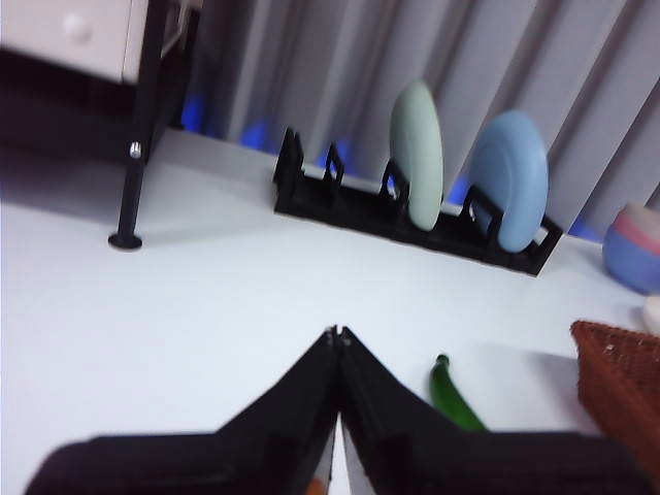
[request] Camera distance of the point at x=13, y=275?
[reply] 355mm.
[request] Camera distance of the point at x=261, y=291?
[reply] 441mm.
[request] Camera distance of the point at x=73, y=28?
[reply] 335mm.
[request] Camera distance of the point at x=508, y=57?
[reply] 774mm.
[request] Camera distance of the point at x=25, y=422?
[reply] 261mm.
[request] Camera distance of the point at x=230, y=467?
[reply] 52mm.
